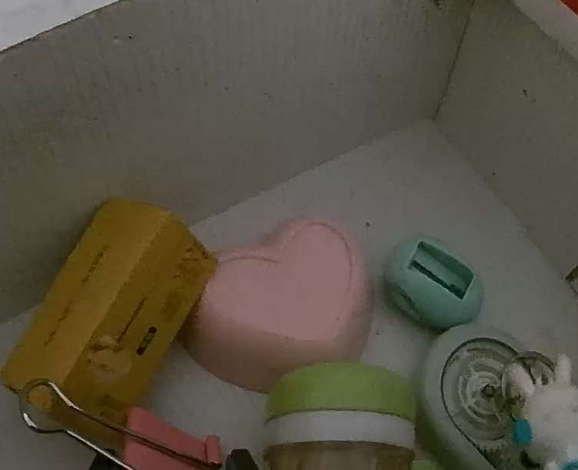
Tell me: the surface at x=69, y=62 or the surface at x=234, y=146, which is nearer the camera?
The surface at x=69, y=62 sits closer.

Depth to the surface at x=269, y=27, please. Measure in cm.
Its depth is about 17.2 centimeters.

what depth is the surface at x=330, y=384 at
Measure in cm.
It's roughly 15.1 centimeters from the lens.

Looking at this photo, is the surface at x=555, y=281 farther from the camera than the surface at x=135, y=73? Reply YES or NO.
YES

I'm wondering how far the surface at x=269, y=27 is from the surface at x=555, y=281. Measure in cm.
That's roughly 15.9 centimeters.

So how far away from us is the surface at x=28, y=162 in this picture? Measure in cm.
15.0 centimeters, roughly.

